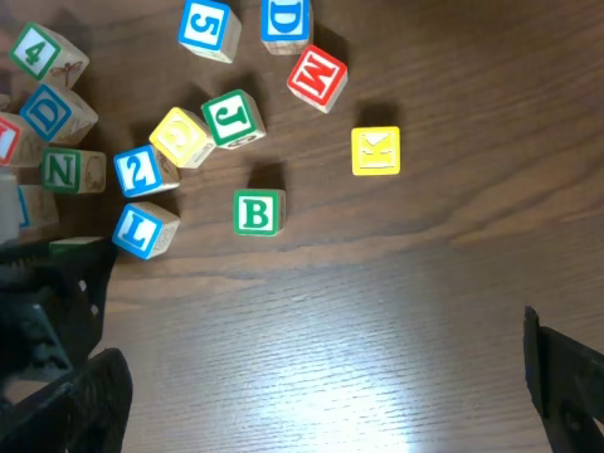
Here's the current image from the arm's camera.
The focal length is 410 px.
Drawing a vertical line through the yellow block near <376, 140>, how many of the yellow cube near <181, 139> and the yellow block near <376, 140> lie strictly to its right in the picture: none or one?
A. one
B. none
B
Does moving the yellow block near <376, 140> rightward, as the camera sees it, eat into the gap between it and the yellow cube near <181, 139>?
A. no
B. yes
A
